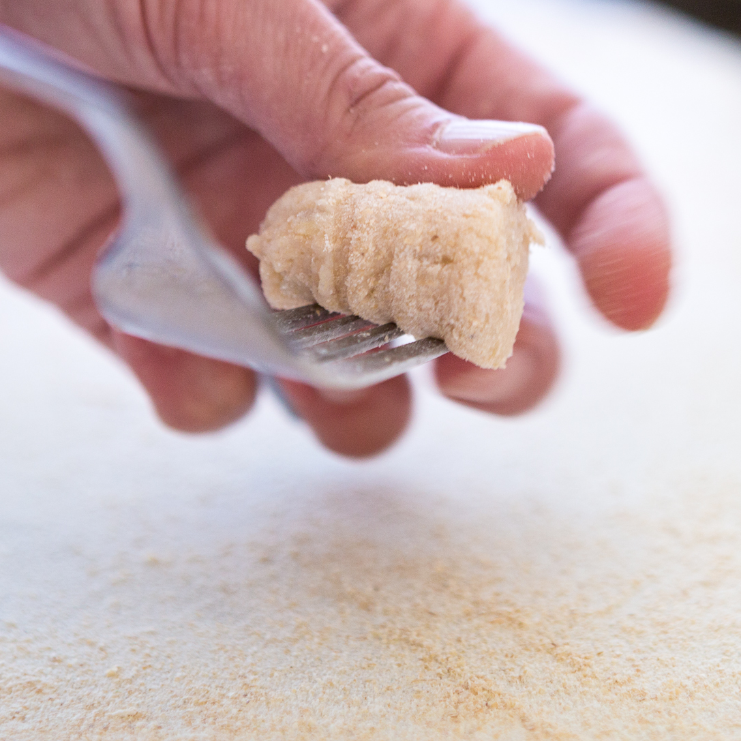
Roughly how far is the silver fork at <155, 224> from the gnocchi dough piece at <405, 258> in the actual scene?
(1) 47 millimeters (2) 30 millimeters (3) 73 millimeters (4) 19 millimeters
(2)
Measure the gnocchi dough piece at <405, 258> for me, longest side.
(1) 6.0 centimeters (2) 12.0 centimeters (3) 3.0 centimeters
(3)
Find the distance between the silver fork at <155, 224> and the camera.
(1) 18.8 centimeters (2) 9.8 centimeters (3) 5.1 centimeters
(1)
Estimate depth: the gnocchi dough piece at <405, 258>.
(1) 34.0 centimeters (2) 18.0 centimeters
(2)
